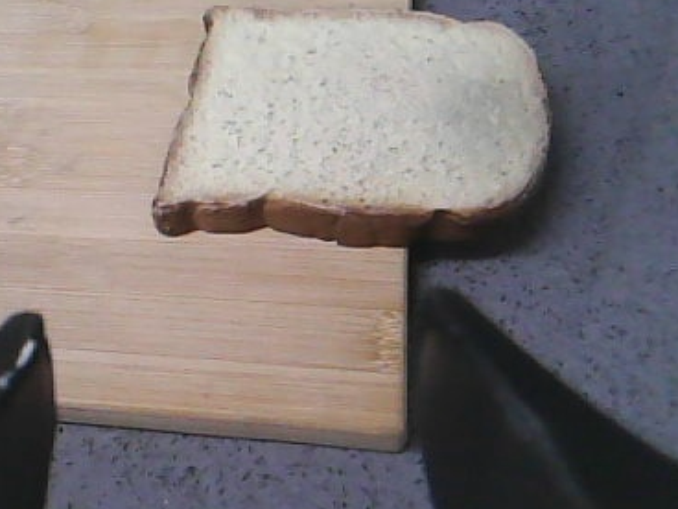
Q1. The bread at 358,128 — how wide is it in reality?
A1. 13.5 centimeters

